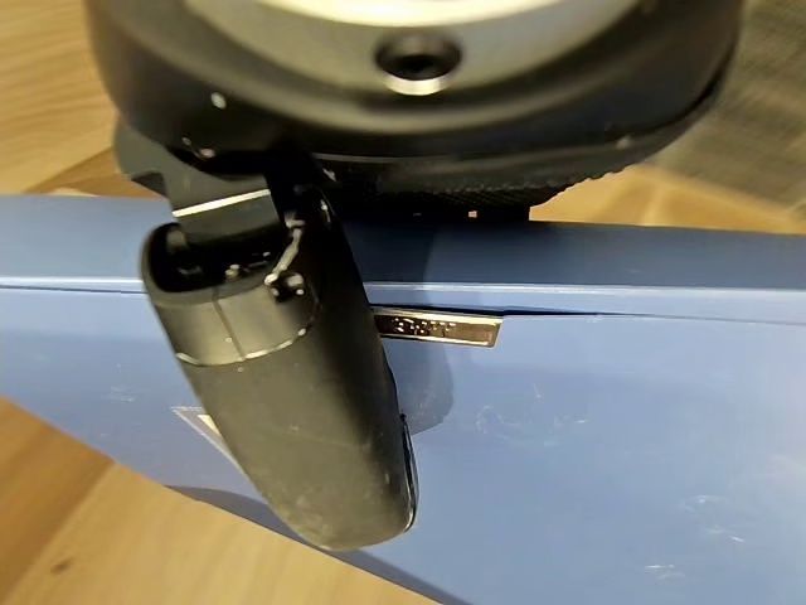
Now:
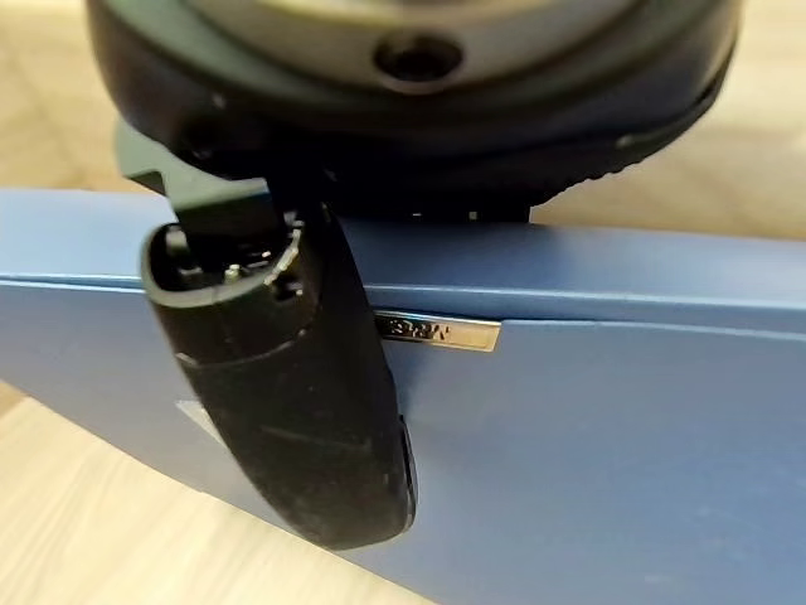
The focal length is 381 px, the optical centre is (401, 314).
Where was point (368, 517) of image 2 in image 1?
on the gripper
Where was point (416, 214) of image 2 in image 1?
on the gripper
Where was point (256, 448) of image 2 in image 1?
on the gripper
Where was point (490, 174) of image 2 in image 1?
on the gripper
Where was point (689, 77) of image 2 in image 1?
on the gripper
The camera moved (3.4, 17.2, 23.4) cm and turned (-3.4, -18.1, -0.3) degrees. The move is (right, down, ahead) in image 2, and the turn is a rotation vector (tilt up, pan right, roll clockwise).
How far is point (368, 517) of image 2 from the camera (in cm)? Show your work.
In image 1: it moves with the camera, so can't triangulate
Estimated depth ≈ 8.7 cm
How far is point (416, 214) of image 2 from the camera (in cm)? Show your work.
In image 1: it moves with the camera, so can't triangulate
Estimated depth ≈ 7.6 cm
